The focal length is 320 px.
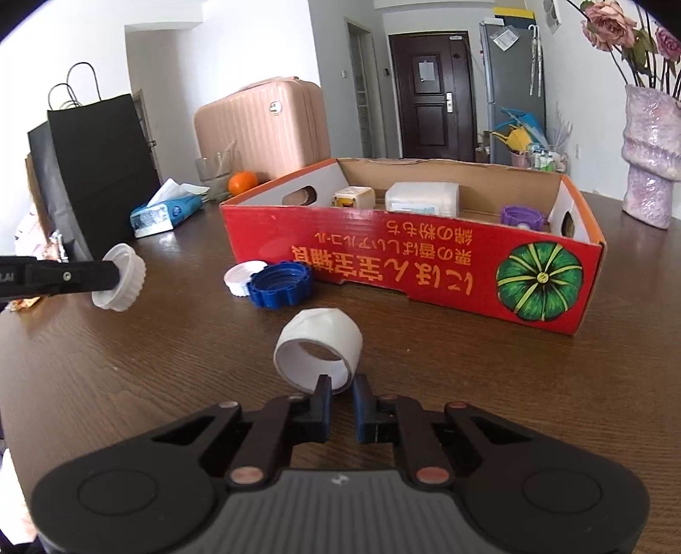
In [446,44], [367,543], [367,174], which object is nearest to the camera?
[367,543]

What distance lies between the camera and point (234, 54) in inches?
91.73

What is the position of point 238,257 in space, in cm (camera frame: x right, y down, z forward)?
(-10.8, -5.3, 31.7)

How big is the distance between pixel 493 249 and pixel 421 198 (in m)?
0.180

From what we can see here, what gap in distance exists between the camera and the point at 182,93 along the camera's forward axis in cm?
279.7

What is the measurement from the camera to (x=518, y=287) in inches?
7.17

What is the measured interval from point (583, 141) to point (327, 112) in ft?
7.263

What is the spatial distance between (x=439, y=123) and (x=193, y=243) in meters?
4.675

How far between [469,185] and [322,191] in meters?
0.194

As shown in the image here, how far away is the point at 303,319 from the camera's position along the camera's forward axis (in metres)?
0.145

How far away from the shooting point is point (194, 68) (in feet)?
8.356

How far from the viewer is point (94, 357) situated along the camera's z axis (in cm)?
23.0

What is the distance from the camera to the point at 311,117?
0.586 m

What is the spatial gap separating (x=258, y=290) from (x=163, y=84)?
4355mm

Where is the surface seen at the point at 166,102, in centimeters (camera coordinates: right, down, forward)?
(-222.9, -260.1, 293.3)

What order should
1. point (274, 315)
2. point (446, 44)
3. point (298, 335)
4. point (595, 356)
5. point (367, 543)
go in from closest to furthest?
point (367, 543)
point (298, 335)
point (595, 356)
point (274, 315)
point (446, 44)

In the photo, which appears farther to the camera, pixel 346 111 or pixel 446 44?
pixel 446 44

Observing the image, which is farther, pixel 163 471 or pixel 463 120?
pixel 463 120

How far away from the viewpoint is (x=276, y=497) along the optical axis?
49 mm

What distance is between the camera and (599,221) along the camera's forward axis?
342mm

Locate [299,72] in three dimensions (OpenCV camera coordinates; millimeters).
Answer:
(-381, -2141, 2286)

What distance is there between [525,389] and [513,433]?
4.09 inches

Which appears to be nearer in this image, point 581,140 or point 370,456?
point 370,456
